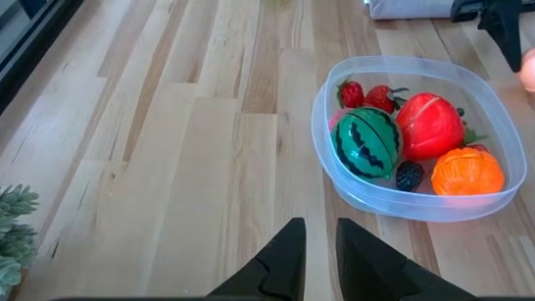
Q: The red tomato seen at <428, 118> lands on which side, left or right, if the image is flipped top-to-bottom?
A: right
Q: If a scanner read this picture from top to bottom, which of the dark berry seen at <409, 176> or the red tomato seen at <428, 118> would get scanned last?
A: the dark berry
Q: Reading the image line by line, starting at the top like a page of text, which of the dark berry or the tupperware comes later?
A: the dark berry
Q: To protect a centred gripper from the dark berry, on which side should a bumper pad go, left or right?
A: right
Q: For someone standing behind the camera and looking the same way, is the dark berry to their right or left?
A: right
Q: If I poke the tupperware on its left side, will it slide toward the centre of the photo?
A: no
